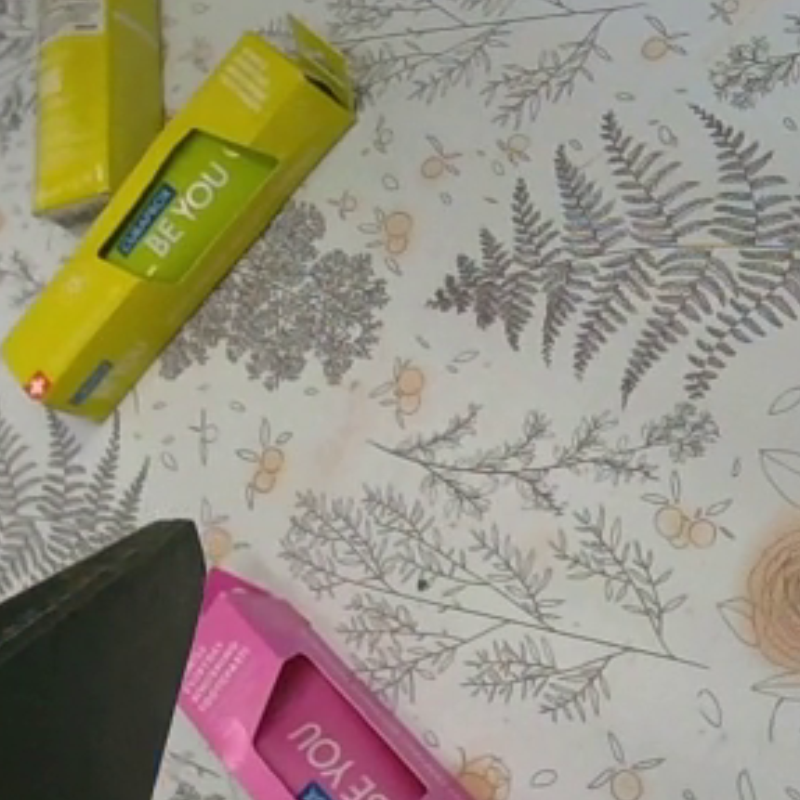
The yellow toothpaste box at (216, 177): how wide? 4.9 centimetres
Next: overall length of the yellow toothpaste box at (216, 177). 17.0 centimetres
